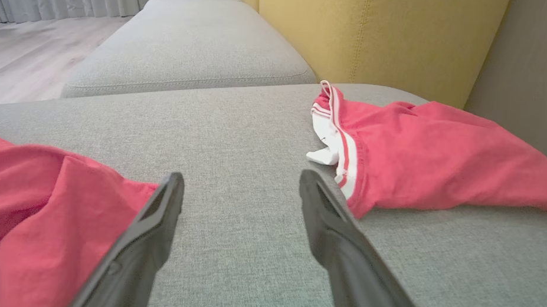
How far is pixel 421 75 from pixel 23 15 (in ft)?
13.711

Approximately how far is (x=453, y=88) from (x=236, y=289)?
666 millimetres

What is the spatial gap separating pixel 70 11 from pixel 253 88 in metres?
3.829

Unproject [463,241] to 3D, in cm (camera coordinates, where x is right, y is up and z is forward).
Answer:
(12.9, -6.0, 21.1)

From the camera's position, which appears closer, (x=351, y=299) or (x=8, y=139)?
(x=351, y=299)

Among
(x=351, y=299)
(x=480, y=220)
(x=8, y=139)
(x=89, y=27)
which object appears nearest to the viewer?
(x=351, y=299)

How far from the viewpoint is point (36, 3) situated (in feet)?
9.627

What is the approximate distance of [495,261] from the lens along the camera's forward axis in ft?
0.655

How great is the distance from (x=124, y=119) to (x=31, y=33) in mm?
3191

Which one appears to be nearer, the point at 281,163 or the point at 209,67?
the point at 281,163

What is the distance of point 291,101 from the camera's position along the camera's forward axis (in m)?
0.388

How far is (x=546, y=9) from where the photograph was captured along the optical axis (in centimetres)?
52.6

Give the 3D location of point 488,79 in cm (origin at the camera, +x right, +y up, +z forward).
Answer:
(44.1, 15.2, 64.4)

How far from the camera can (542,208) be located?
24.1cm

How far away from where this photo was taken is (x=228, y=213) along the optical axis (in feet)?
0.701

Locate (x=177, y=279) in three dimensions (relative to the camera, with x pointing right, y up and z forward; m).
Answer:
(-0.058, -0.077, 0.170)

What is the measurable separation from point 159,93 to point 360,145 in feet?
0.920

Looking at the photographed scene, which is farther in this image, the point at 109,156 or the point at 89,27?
the point at 89,27

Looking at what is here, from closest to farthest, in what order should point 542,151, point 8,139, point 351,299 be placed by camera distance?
point 351,299 < point 8,139 < point 542,151

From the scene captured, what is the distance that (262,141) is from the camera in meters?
0.295

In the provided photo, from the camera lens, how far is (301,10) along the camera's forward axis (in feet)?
2.700

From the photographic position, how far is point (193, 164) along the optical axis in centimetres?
25.6

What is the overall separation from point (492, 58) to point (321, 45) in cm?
34.2
